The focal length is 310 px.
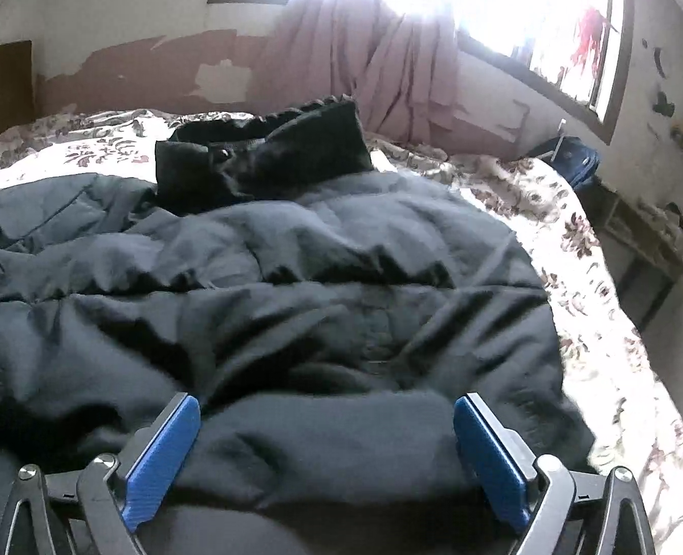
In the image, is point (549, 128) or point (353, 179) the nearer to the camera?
point (353, 179)

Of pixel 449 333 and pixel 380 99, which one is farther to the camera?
pixel 380 99

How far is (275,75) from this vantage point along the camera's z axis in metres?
0.863

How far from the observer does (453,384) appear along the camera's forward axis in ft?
0.402

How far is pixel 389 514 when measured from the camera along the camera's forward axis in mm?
78

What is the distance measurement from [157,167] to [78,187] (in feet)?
0.334

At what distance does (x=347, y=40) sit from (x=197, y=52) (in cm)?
50.9

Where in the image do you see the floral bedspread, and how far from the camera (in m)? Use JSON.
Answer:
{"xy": [571, 250], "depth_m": 0.655}

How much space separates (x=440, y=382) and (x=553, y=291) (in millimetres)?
525

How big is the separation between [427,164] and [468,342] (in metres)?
0.739

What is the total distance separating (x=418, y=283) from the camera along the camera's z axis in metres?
0.157

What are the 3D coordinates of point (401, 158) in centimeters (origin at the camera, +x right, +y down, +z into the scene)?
(16.1, -31.8, 78.5)

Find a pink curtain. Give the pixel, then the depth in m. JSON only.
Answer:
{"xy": [393, 72], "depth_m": 0.847}

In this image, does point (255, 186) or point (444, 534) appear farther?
point (255, 186)

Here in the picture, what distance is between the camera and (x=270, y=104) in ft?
3.033

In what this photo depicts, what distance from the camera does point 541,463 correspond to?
0.192 ft

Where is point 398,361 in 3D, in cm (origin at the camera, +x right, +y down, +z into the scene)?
(2.5, 3.5, 13.0)

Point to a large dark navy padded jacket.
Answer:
(270, 291)

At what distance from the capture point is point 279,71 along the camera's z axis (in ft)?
2.802

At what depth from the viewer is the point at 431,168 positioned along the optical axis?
2.537 ft
